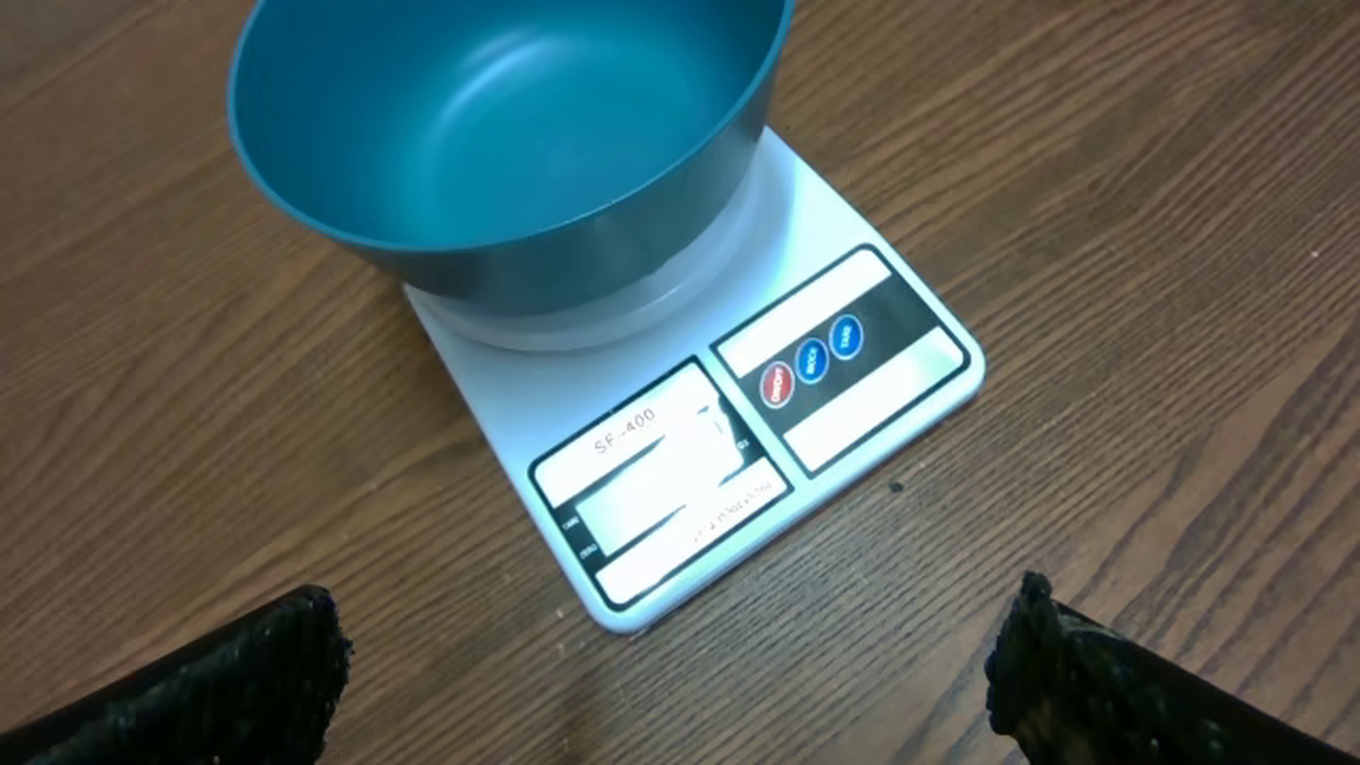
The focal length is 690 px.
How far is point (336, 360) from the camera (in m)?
0.281
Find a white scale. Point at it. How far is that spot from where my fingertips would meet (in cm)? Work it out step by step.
Where the fingertips would meet: at (674, 628), depth ≈ 9.5 cm
White scale: at (687, 404), depth ≈ 22.9 cm
Forward = object depth - fingertip depth = 22.9 - 9.5 = 13.4 cm
Right of the fingertips ≈ 0.3 cm
Down from the fingertips ≈ -2.7 cm
Straight-line distance = sqrt(forward^2 + right^2 + down^2) = sqrt(13.4^2 + 0.3^2 + (-2.7)^2) = 13.7 cm
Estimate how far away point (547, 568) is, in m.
0.233
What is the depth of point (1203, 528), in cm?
21.0
